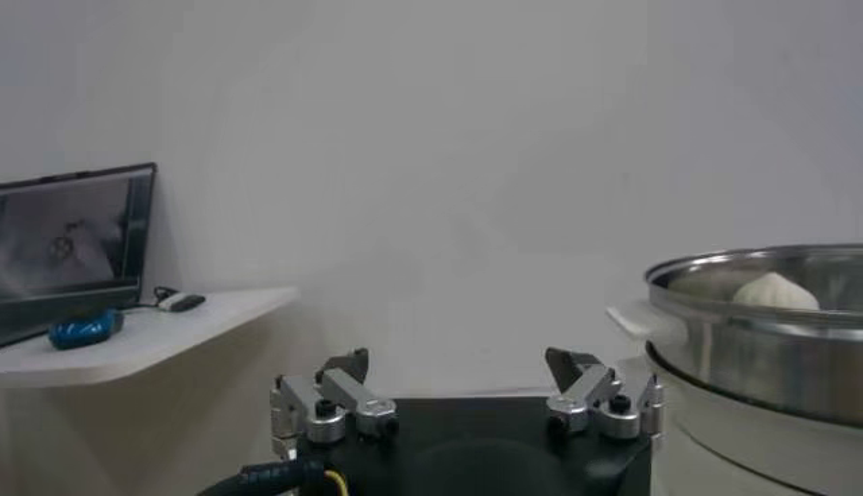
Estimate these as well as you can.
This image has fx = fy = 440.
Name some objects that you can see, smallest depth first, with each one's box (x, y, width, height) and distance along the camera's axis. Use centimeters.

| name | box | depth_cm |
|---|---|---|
| metal steamer pot | [608, 245, 255, 182] | 28.4 |
| white steamed bun | [732, 272, 88, 38] | 46.0 |
| blue computer mouse | [49, 309, 75, 41] | 46.5 |
| black laptop | [0, 163, 156, 183] | 76.1 |

